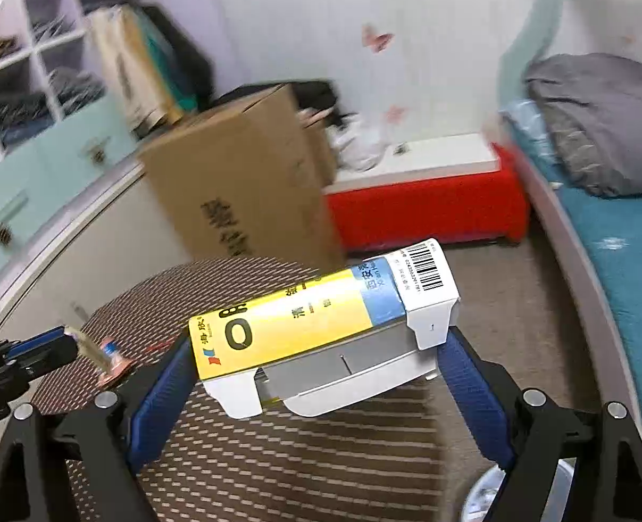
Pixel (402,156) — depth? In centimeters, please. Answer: 128.8 cm.
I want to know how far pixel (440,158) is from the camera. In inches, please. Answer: It's 46.8 in away.
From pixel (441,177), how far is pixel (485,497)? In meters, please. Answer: ~1.072 m
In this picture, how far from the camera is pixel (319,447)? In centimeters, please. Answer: Close to 22.5 cm.
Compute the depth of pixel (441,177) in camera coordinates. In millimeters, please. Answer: Maybe 1151 mm.
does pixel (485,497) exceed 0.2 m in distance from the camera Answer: Yes
